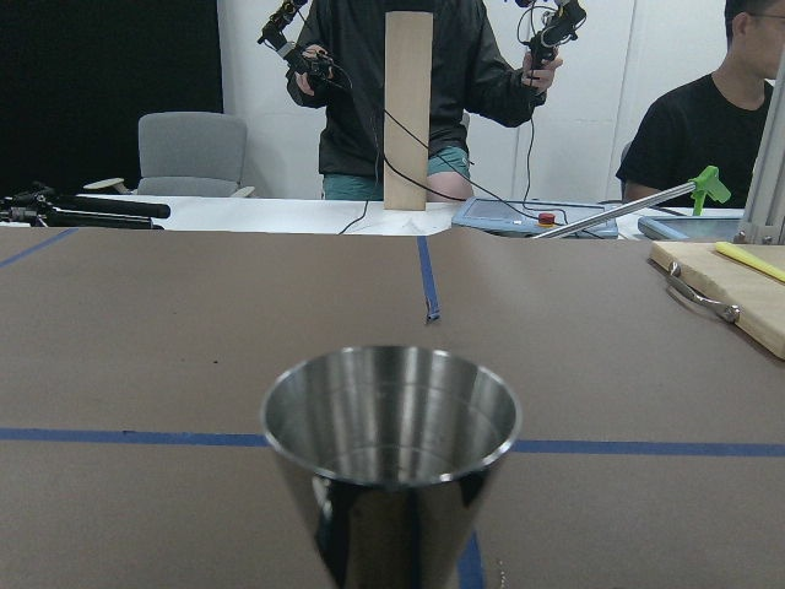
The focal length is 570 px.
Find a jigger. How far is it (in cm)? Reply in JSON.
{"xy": [390, 436], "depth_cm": 13.2}
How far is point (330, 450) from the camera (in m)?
0.128
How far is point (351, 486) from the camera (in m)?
0.092
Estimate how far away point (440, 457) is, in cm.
12.9
